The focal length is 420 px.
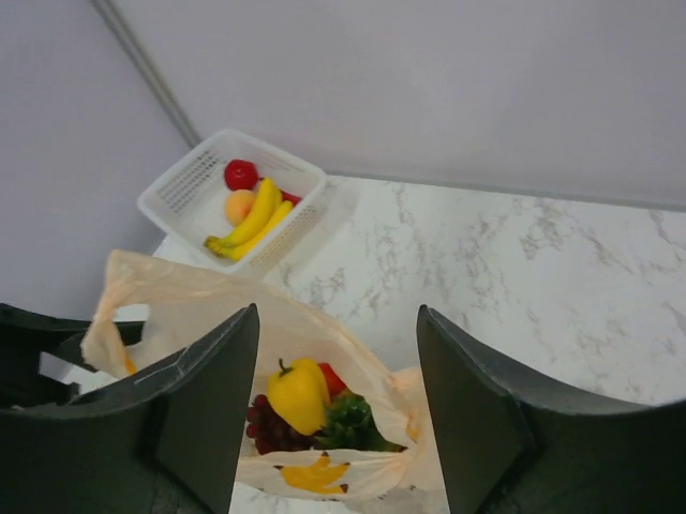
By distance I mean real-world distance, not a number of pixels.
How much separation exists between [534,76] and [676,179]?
0.282 metres

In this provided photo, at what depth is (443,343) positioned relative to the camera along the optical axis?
0.112 m

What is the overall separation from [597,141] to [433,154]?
26.6cm

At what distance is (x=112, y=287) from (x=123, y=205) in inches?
27.01

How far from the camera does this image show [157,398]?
71mm

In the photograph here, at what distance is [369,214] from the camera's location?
0.815m

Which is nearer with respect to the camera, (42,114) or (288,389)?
(288,389)

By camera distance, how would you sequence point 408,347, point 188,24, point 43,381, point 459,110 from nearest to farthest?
point 43,381 → point 408,347 → point 459,110 → point 188,24

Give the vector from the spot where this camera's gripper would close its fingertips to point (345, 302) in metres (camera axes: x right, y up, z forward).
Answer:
(0.010, -0.055, 0.567)

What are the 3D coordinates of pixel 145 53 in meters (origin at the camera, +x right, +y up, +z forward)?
(-0.401, 0.420, 0.849)

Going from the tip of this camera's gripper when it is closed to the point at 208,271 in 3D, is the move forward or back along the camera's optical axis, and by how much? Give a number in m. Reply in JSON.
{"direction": "forward", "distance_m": 0.203}

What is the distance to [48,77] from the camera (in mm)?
724

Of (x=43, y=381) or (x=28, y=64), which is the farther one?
(x=28, y=64)

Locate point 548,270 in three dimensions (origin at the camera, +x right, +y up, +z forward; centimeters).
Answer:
(32.6, -1.9, 65.6)

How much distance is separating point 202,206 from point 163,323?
648mm

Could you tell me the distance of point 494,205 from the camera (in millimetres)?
753

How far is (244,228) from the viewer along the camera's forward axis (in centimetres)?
77.1

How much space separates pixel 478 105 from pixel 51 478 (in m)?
0.718

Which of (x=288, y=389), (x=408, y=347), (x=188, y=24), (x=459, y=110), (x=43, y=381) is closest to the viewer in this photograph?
(x=43, y=381)

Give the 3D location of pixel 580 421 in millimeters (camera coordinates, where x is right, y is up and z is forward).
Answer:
(28, -19, 48)

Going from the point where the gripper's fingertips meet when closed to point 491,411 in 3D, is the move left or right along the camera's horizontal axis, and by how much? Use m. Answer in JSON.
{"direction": "right", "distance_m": 0.030}

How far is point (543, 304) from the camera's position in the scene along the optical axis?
626mm

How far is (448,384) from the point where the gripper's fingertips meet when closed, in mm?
53

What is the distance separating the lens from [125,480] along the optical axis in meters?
0.061

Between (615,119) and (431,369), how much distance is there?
64.4 cm

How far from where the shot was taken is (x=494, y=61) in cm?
59.8

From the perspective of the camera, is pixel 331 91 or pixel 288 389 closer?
pixel 288 389
